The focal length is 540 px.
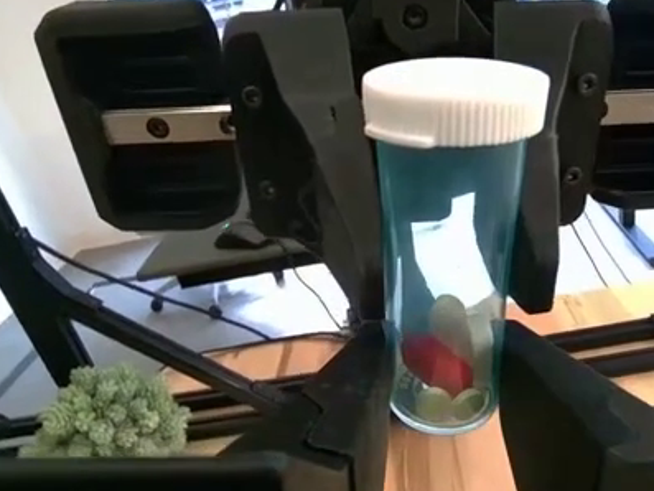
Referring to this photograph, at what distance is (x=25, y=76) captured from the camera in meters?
3.23

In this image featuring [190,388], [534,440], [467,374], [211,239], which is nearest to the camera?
[534,440]

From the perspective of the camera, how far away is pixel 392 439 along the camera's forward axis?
1.914 feet

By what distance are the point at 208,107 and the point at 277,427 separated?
10.2cm

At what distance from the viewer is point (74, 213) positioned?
3520mm

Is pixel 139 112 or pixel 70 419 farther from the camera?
pixel 70 419

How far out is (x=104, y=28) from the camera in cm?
13.3

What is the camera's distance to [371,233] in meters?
0.11

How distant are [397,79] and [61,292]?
1.919 ft

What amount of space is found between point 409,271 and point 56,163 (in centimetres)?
371.7

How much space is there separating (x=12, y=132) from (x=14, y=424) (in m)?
3.05

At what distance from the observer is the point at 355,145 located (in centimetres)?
11.5

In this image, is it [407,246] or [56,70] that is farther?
[56,70]

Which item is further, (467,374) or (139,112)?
(139,112)

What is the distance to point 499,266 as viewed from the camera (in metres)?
0.09

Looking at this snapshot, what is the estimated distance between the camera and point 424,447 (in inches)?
22.13

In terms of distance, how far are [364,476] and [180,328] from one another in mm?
2581

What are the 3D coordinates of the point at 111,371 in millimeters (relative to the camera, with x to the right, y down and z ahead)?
(-224, 133, 592)

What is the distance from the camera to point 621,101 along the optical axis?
14.1 centimetres

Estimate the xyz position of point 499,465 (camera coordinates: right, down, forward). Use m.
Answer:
(0.174, 0.221, 0.515)

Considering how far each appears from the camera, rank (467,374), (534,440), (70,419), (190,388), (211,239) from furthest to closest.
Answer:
(211,239), (190,388), (70,419), (467,374), (534,440)

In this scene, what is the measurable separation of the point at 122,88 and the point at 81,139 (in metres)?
0.02

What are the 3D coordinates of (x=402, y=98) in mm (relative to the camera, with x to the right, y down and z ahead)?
(11, -21, 77)
